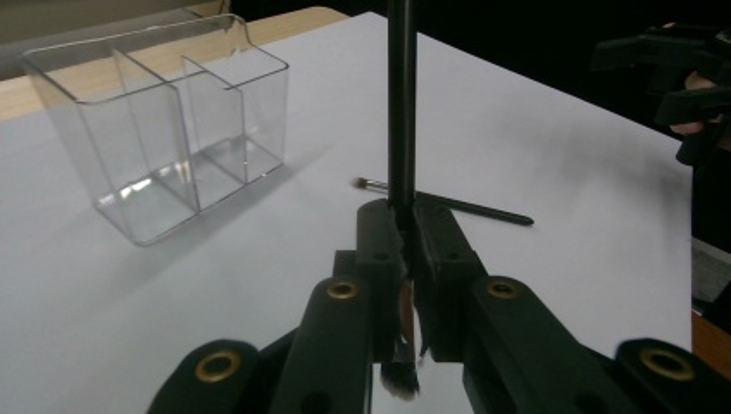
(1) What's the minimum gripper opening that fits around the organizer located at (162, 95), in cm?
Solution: 13.7 cm
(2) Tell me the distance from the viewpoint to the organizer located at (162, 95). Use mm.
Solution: 187 mm
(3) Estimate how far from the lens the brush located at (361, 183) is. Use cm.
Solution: 30.6 cm
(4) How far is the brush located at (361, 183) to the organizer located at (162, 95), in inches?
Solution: 6.2 in
